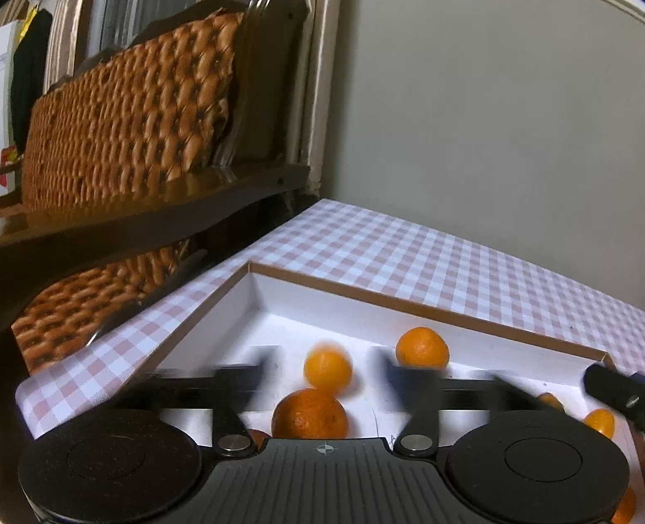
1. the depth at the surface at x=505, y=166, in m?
Maybe 0.432 m.
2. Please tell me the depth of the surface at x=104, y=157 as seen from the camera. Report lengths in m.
It's 0.540 m away.
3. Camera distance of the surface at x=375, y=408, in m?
Roughly 0.184 m.
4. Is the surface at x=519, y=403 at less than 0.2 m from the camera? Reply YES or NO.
YES
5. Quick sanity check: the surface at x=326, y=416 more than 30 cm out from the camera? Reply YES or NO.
NO
